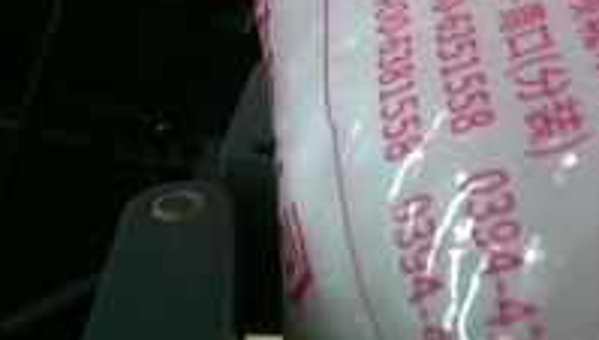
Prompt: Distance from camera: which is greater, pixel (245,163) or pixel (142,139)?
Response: pixel (142,139)

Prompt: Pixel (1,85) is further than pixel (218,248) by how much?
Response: 1.87 m

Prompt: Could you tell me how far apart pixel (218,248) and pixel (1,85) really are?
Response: 2.07 m

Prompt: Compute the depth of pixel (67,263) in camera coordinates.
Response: 1.47 m

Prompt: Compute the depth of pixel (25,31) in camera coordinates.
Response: 1.88 m

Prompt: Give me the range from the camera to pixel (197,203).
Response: 0.09 m

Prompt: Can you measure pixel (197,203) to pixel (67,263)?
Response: 1.47 m

